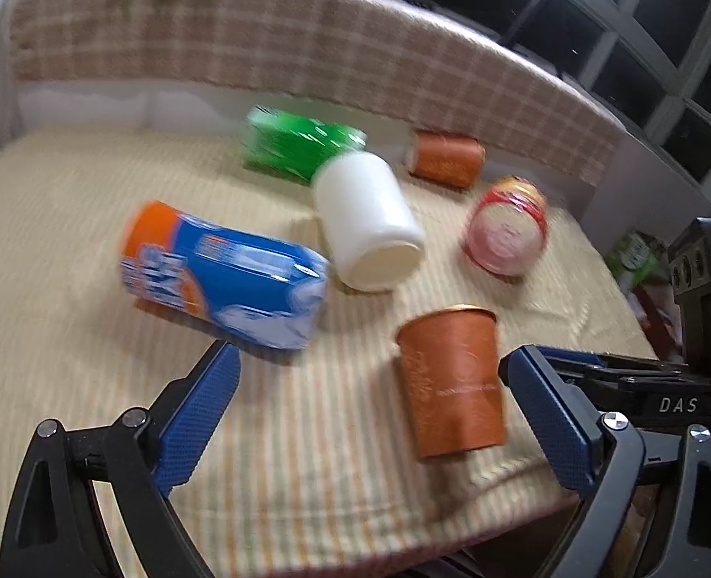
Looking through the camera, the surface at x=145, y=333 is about 7.8 in away.
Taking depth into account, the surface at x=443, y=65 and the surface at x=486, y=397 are 13.6 in apart.
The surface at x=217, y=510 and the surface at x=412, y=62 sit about 16.8 in from each other.
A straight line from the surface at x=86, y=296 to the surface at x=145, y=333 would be 2.3 in long.
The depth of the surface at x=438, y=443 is 7.0 in.
